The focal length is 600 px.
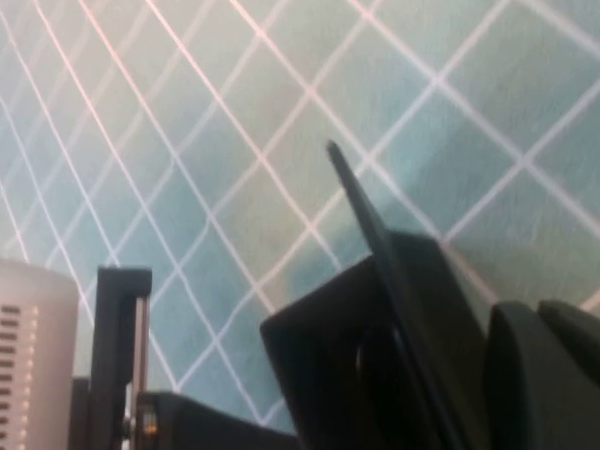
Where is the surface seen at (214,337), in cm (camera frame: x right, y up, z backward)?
(-4.3, -5.6, -30.2)

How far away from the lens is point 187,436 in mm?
207

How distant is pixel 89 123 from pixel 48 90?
65 mm

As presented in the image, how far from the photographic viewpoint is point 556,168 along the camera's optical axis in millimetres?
204

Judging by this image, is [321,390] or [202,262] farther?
[202,262]

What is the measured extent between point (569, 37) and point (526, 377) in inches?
6.29

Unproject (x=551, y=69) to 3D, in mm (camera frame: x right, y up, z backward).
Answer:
(87, 54, -211)

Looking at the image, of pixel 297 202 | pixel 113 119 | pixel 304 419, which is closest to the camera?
pixel 304 419

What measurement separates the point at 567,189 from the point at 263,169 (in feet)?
0.469

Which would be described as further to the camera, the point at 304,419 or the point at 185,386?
the point at 185,386

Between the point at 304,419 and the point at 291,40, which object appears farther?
the point at 291,40

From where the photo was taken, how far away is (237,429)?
0.701 feet

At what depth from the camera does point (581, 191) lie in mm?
198

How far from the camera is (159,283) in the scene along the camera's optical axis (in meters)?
0.332

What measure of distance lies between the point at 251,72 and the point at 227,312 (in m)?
0.121

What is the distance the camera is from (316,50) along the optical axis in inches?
11.10

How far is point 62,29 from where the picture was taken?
17.16 inches

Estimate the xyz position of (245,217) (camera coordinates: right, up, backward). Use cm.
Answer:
(-2.7, 0.4, -30.0)

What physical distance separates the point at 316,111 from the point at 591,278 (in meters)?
0.138

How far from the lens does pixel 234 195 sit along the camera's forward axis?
1.006ft

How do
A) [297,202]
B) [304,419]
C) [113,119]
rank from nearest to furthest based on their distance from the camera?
1. [304,419]
2. [297,202]
3. [113,119]

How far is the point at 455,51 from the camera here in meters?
0.235

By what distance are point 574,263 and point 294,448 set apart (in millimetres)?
114
